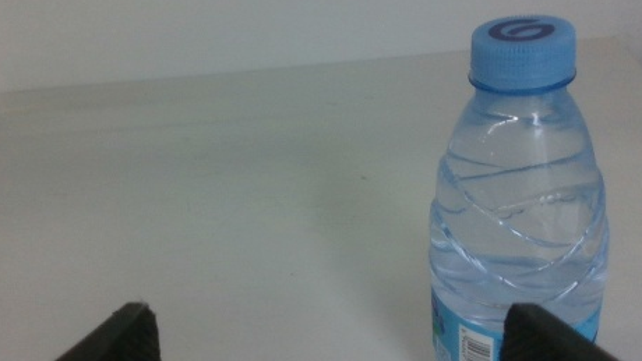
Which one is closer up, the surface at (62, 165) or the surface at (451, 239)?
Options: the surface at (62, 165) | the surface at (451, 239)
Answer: the surface at (451, 239)
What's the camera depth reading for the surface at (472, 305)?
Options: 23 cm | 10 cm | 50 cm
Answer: 23 cm
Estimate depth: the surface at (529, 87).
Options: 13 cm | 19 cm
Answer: 19 cm
